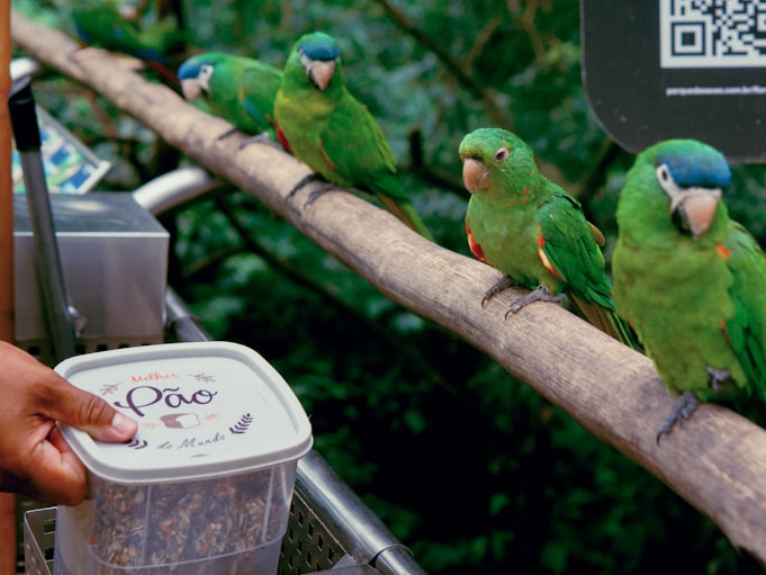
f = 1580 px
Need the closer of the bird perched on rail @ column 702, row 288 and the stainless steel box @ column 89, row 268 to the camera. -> the bird perched on rail
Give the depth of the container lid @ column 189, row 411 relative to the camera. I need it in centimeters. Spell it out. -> one hundred three centimetres
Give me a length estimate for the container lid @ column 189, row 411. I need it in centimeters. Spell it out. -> sixteen centimetres
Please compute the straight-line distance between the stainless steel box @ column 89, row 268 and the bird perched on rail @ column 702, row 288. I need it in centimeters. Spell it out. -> fifty-nine centimetres
